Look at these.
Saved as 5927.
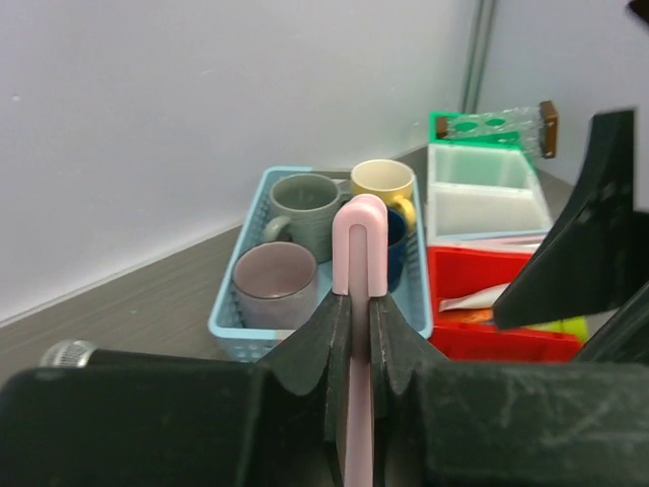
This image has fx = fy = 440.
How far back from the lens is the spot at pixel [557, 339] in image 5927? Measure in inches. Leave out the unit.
15.2
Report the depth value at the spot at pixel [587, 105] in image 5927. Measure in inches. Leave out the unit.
27.0
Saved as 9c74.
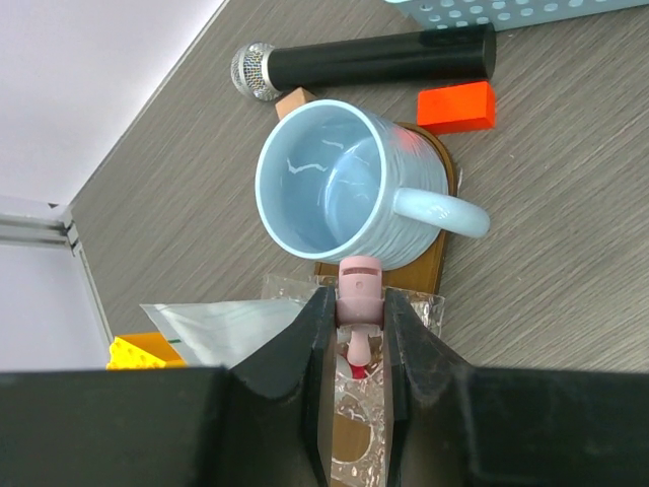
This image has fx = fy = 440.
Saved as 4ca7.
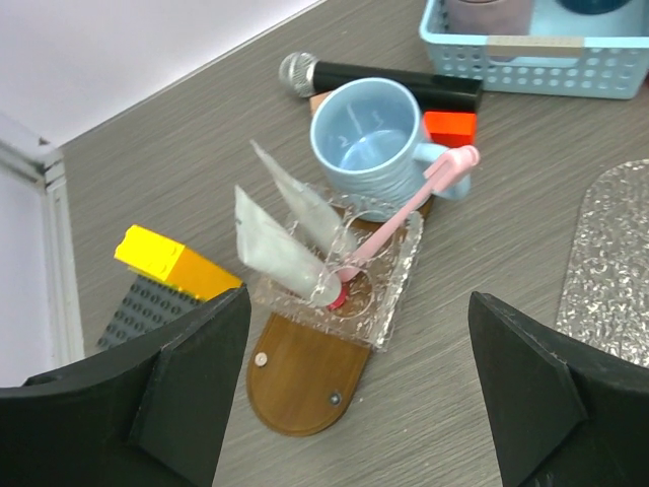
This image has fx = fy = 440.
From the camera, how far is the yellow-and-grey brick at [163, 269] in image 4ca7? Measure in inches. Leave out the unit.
14.5
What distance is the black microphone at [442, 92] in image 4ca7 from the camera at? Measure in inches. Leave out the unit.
17.1
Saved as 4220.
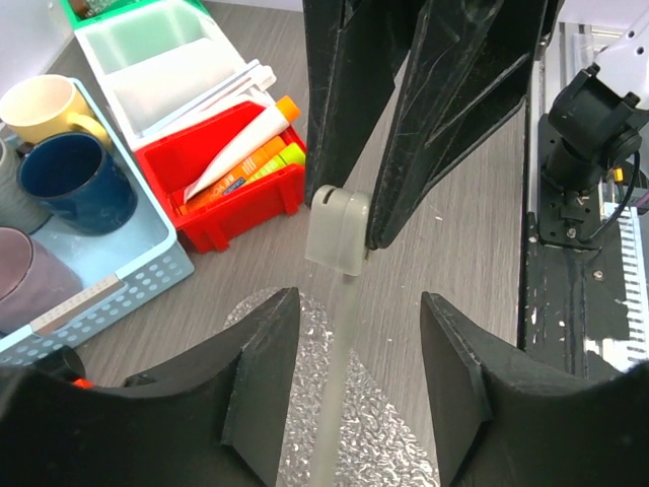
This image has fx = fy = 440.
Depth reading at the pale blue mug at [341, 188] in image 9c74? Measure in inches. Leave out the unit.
13.0
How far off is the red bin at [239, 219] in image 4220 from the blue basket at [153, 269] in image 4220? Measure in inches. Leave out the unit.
4.1
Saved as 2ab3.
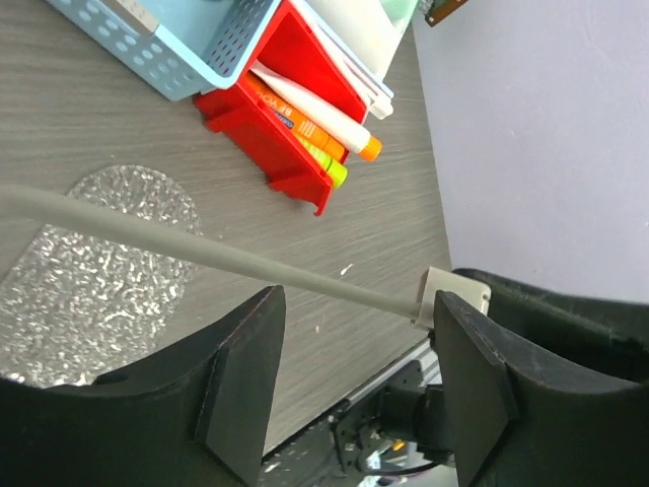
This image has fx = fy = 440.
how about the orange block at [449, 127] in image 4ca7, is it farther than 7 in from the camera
Yes
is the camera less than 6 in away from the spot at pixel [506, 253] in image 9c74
No
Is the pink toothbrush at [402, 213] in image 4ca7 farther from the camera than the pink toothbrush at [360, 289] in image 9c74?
Yes
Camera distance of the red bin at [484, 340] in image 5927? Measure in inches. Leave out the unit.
16.1
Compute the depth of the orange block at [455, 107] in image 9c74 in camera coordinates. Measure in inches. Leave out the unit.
11.7
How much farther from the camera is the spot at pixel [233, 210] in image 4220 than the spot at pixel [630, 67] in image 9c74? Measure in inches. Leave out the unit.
8.7
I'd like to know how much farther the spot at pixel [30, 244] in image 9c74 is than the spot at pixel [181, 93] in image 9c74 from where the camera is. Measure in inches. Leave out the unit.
5.4
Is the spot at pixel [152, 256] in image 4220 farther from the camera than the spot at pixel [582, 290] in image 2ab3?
No
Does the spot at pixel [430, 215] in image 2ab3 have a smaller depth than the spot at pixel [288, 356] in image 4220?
No
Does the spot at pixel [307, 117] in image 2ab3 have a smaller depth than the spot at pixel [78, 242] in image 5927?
Yes
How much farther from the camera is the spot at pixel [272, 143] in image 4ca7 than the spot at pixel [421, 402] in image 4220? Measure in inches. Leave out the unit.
4.3
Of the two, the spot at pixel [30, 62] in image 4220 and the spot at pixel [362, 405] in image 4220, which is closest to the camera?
spot at pixel [362, 405] in image 4220
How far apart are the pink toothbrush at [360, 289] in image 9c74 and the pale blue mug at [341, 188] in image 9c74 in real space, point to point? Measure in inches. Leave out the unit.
8.2
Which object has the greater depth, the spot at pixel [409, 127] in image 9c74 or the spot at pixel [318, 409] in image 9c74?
spot at pixel [409, 127] in image 9c74
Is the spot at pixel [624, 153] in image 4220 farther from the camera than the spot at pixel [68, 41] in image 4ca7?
No
